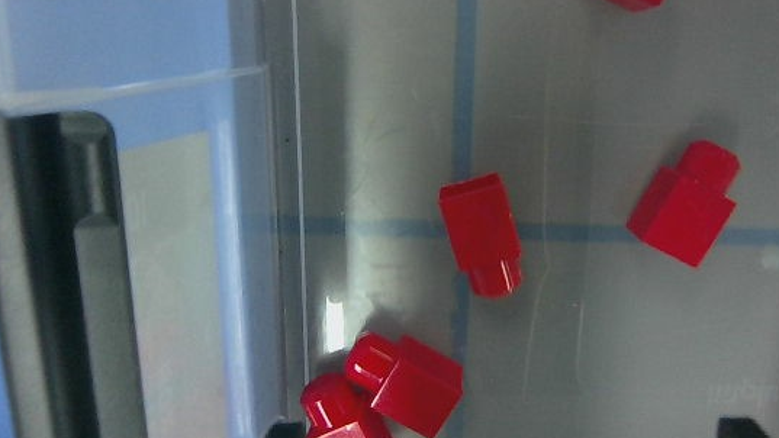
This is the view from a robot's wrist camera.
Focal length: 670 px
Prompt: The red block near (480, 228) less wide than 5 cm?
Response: Yes

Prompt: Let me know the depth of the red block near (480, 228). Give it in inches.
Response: 12.4

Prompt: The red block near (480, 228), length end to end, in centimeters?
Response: 5.8

